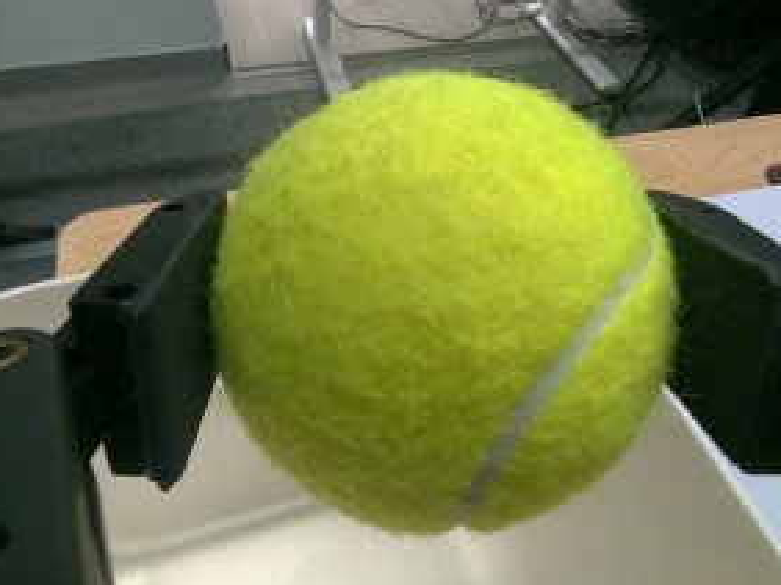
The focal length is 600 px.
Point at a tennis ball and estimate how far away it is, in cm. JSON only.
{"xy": [444, 278], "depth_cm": 5.5}
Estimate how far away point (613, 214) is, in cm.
6.1
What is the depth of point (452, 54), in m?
1.842
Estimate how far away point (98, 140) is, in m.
1.438
